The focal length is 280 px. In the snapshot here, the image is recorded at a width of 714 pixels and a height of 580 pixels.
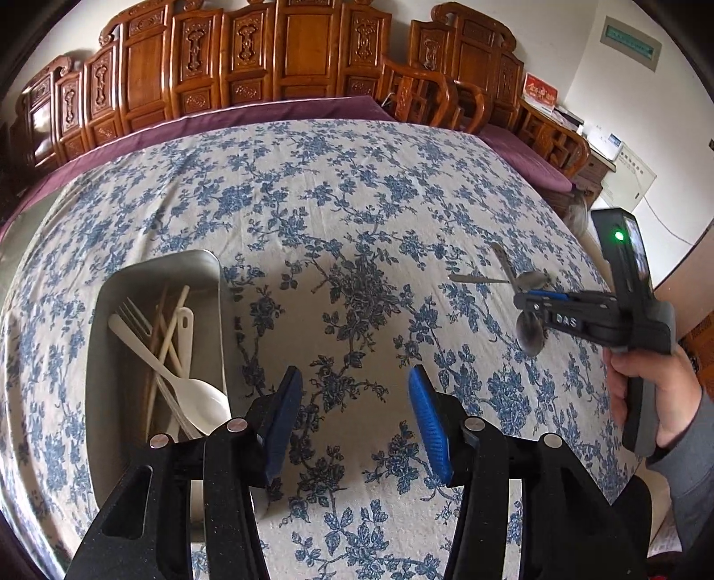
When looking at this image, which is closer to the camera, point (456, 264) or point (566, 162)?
point (456, 264)

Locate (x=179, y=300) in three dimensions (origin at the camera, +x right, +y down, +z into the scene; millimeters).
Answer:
(-154, -3, 203)

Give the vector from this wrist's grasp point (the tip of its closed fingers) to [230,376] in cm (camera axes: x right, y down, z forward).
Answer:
(-8.0, 1.1, 2.7)

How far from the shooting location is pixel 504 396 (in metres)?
0.217

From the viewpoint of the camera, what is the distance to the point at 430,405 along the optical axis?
0.092 meters

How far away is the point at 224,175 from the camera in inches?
13.29

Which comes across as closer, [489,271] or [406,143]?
[489,271]

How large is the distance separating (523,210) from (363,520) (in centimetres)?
50.3

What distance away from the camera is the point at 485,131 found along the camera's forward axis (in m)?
0.930

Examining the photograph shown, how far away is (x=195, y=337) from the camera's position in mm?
204

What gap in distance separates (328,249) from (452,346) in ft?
0.512

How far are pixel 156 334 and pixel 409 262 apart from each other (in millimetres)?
257

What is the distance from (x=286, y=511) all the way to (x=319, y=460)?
0.048 meters

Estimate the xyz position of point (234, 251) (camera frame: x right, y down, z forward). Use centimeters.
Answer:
(-12.7, -5.5, 26.3)

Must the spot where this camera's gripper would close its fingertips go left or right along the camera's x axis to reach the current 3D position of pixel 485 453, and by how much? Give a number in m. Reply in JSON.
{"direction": "right", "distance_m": 0.037}

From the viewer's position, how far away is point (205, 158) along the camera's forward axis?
1.193 ft

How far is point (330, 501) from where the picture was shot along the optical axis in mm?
157

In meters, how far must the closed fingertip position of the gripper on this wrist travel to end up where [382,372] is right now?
0.091

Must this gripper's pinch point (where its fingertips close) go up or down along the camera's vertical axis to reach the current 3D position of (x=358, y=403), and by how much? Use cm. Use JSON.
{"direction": "down", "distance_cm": 4.1}

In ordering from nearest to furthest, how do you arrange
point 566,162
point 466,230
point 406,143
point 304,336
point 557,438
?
point 557,438 < point 304,336 < point 466,230 < point 406,143 < point 566,162

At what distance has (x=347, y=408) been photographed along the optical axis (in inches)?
7.76

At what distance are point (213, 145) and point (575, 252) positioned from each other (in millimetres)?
686

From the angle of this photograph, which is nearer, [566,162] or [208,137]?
[208,137]

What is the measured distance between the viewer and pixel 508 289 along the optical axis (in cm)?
28.9

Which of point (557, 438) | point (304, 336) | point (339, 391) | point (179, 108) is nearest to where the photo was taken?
point (557, 438)

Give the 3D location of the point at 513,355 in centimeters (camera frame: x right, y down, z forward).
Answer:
(15.8, 5.2, 24.2)

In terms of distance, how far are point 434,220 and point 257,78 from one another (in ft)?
3.397
